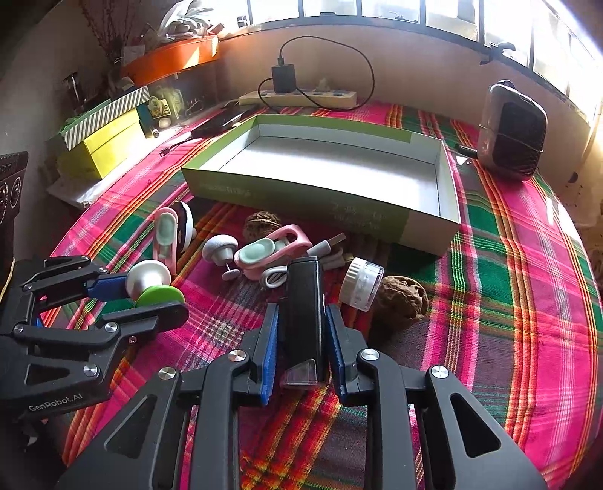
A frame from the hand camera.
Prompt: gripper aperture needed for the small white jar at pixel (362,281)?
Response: 1.9 centimeters

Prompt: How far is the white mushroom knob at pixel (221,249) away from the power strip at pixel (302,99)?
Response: 39.8 centimeters

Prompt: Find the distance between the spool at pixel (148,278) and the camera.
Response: 12.1 centimeters

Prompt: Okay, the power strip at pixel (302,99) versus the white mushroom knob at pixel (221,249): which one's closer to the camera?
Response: The white mushroom knob

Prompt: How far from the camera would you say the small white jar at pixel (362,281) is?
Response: 11.7 centimeters

